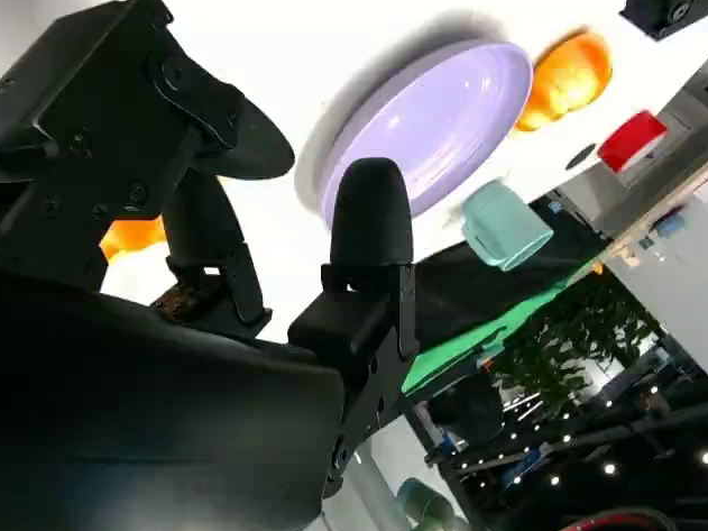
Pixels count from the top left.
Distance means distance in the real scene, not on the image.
Straight-line distance, the spot at pixel 540,277 to the spot at pixel 452,221: 0.59 m.
In the depth comparison of the spot at pixel 623,53 and the spot at pixel 533,341, the closer one is the spot at pixel 623,53.
From the viewpoint of this photo, the spot at pixel 540,277 is 1.08 m away.
